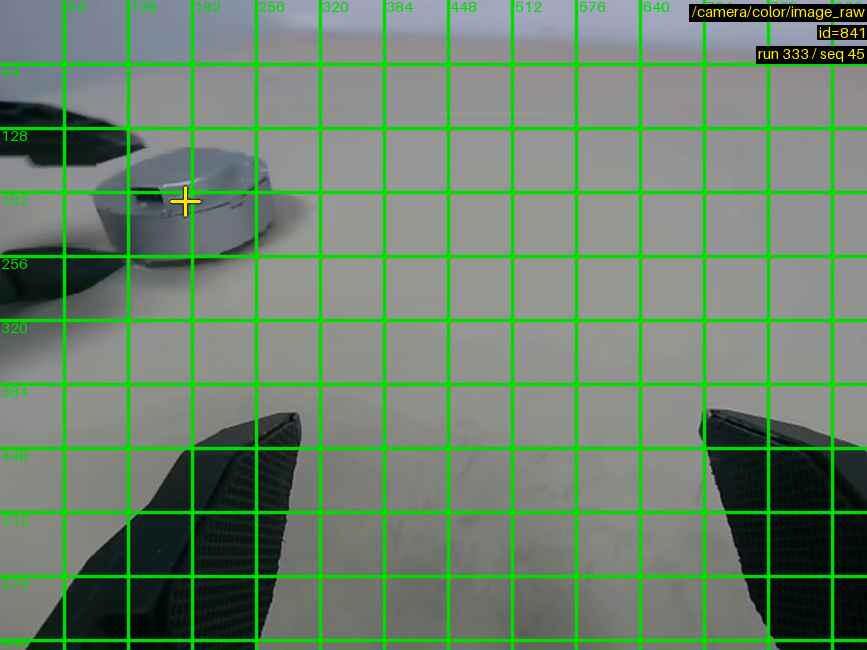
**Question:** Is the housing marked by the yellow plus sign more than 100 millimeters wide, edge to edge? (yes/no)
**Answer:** no

